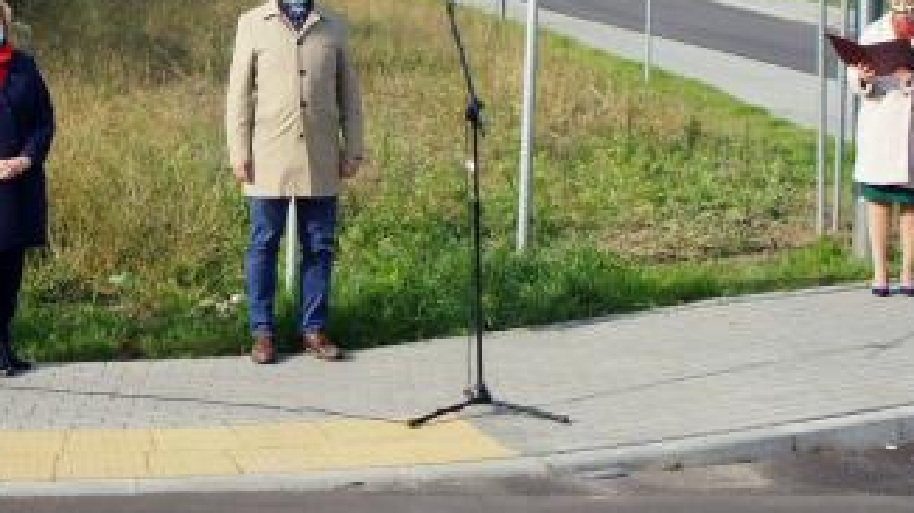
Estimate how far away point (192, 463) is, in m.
6.31
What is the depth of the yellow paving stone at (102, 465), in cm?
627.3
